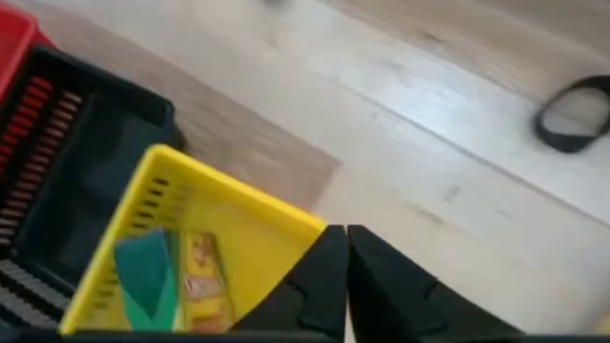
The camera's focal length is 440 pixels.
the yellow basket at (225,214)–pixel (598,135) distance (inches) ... 8.7
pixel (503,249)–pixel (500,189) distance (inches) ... 1.4
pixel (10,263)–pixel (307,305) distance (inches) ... 12.5
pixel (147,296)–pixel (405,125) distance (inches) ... 6.9
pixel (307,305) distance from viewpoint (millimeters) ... 66
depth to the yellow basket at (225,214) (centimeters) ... 28.5
